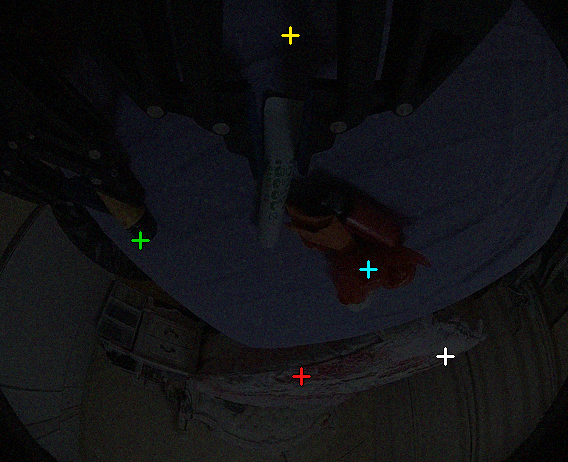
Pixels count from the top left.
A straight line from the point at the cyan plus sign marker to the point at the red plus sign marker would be 71.8 centimeters long.
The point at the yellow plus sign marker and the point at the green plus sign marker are 17.2 centimeters apart.
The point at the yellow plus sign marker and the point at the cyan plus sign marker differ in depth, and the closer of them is the point at the yellow plus sign marker.
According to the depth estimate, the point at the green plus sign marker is 14.6 centimeters from the camera.
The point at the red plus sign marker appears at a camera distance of 63.9 centimeters.
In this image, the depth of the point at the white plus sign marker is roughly 77.1 centimeters.
